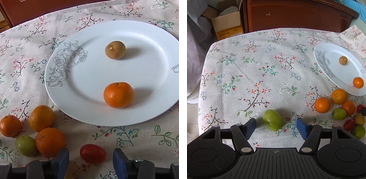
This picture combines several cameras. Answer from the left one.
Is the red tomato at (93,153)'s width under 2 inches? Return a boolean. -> true
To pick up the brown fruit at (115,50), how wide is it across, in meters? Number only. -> 0.029
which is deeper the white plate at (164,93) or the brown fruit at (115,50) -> brown fruit
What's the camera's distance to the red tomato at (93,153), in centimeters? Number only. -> 17.6
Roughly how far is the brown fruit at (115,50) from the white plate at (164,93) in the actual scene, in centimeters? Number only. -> 8.8
